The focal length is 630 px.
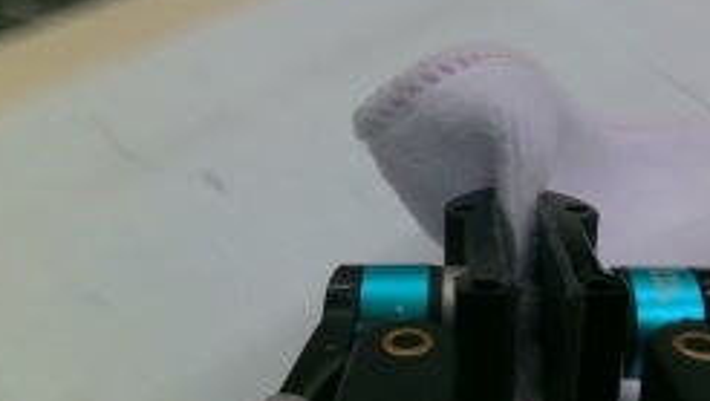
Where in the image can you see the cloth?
[463, 119]

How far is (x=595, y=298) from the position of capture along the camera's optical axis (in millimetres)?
74

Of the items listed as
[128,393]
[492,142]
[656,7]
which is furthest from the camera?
[656,7]

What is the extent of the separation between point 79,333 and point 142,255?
3.3cm

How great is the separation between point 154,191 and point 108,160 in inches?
1.07

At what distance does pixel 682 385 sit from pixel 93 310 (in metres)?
0.202

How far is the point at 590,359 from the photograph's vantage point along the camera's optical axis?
0.247ft

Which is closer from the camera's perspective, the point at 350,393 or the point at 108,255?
the point at 350,393

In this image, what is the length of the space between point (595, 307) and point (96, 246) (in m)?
0.204

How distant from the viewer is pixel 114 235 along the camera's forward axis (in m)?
0.242

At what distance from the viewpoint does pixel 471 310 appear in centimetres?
7.8

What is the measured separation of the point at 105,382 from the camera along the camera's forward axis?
8.10 inches

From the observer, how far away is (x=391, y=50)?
293 millimetres

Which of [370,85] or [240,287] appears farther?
[370,85]

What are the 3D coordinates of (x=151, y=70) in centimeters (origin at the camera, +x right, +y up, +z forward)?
(-8.9, 5.8, 29.7)

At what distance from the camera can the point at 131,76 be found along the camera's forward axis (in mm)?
296

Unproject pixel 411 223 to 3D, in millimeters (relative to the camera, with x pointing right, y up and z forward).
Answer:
(21, -9, 231)

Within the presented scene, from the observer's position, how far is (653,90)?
26.2 cm
